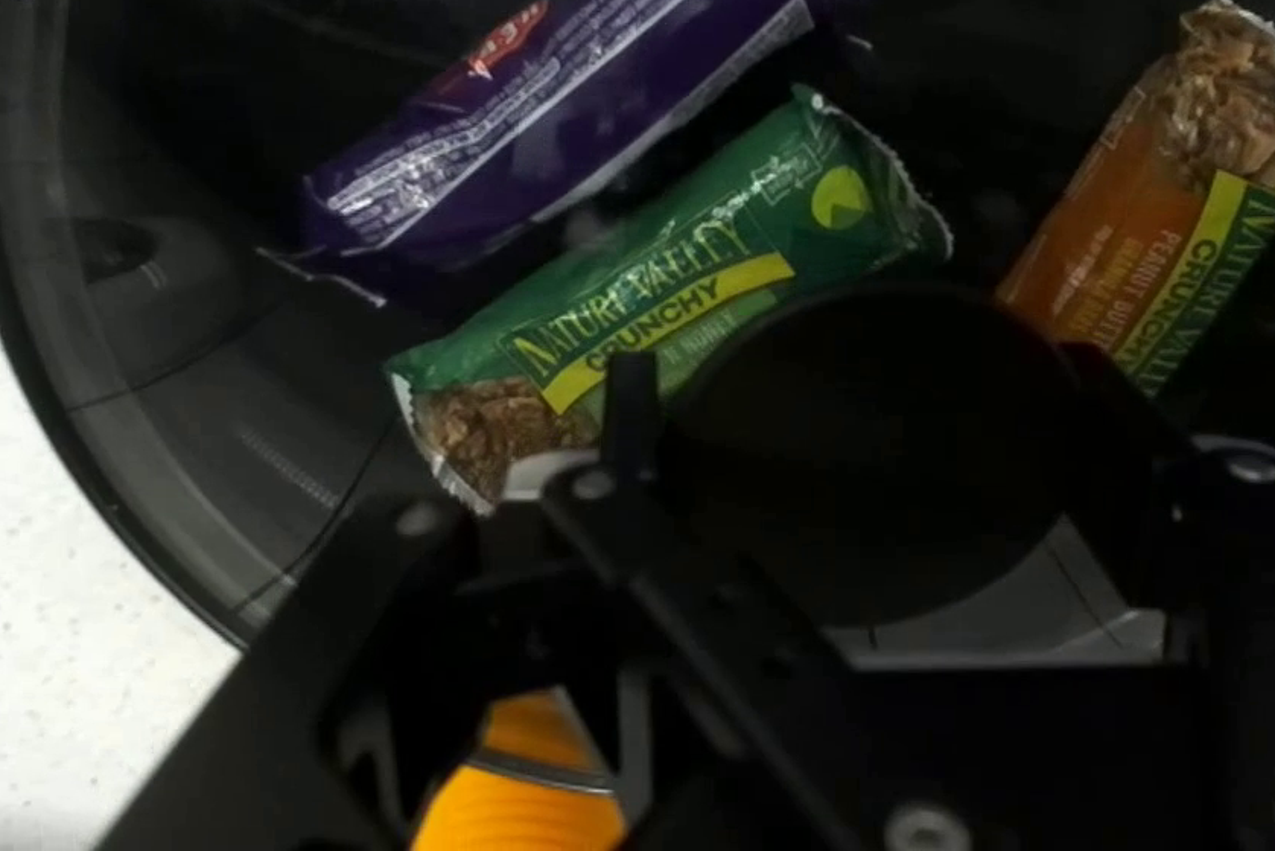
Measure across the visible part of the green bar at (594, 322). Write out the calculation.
Real size: about 12.7 cm
Endpoints: (407, 424), (898, 158)
Size in the image = sqrt((898 - 407)^2 + (424 - 158)^2) = 558 px
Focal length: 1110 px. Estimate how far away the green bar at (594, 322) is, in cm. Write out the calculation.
Distance = focal length * real size / size in the image = 1110 * 12.7 / 558 = 25.3 cm
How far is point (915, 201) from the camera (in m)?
0.245
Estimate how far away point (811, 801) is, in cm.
7.3
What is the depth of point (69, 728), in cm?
34.6
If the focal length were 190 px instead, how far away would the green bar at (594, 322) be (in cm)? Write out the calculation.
Distance = focal length * real size / size in the image = 190 * 12.7 / 558 = 4.3 cm
